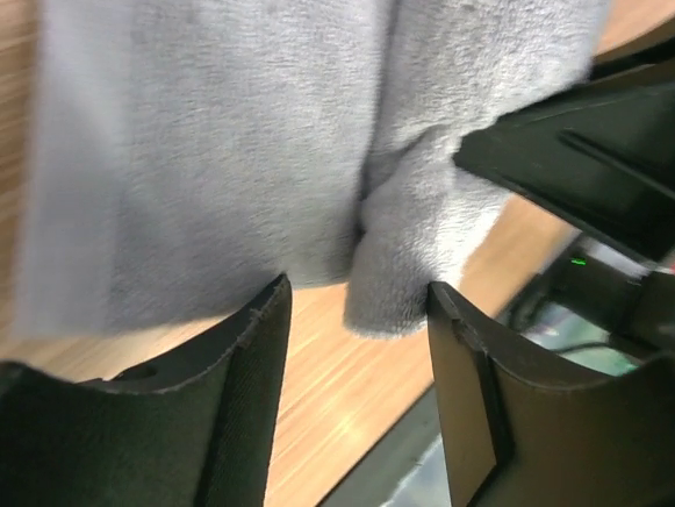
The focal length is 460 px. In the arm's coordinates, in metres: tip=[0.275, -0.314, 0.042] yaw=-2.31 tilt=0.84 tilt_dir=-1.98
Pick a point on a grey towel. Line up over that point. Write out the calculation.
Grey towel: at (257, 112)
Going straight down, the gripper lands at: (362, 286)
Offset right in the image ≈ -0.016 m
Offset up in the image ≈ 0.057 m
Image right, in the arm's axes = (cos(yaw), sin(yaw)) = (cos(-2.31), sin(-2.31)) = (-0.674, -0.739)
Image up, in the arm's axes = (-sin(yaw), cos(yaw)) = (0.739, -0.674)
Move = offset right × image right + offset up × image up = -0.016 × (-0.674, -0.739) + 0.057 × (0.739, -0.674) = (0.053, -0.027) m
Target = tip + move = (0.275, -0.314) + (0.053, -0.027) = (0.328, -0.341) m
Distance to move = √(0.053² + (-0.027)²) = 0.059 m
Lined up already (within 0.02 m)? 0.059 ≥ 0.02, so no
